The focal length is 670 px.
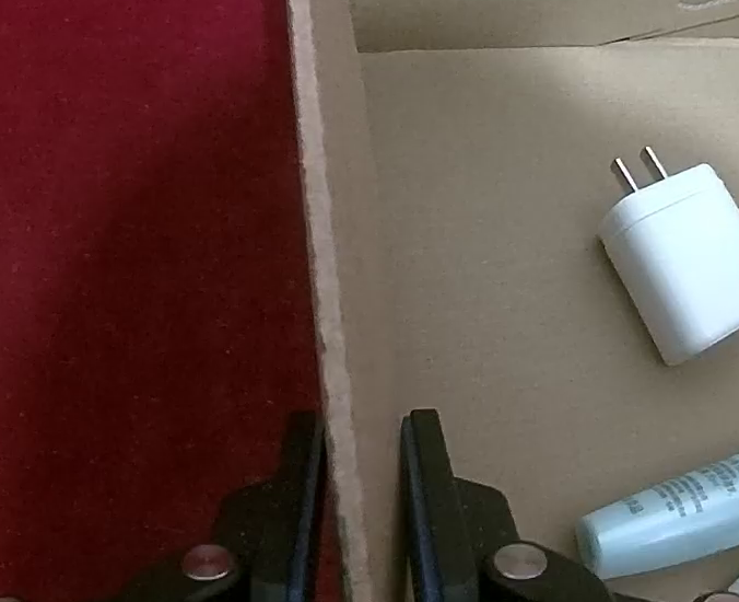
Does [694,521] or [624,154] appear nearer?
[694,521]

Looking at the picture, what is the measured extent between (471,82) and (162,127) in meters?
0.112

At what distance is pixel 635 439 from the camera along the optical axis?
0.191 metres

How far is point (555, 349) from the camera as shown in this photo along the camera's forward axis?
0.656 ft

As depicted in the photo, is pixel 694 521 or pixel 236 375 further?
pixel 236 375

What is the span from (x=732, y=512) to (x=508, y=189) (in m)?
0.124

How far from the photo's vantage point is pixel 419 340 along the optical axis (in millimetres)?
200

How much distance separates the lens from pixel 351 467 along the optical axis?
0.083 m

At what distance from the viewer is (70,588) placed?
0.170 meters

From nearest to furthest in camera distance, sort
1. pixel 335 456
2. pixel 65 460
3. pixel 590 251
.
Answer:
pixel 335 456
pixel 65 460
pixel 590 251

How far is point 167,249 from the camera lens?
0.209m

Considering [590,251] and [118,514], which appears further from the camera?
[590,251]

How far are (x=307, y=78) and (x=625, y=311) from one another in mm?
144

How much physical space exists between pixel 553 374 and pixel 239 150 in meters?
0.126

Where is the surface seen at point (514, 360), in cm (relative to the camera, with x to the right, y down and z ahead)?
(4.3, 1.8, 19.9)

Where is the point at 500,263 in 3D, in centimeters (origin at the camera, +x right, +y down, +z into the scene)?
(4.1, -1.2, 20.9)

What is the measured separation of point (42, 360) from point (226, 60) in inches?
5.02

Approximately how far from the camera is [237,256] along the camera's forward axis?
0.208m

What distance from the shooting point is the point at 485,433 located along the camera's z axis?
19.1cm

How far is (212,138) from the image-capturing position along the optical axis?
224mm

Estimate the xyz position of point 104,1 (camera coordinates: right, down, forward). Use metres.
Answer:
(-0.113, -0.126, 0.251)

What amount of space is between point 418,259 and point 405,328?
2.3 centimetres

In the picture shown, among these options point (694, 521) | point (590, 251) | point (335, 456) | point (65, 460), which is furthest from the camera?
point (590, 251)
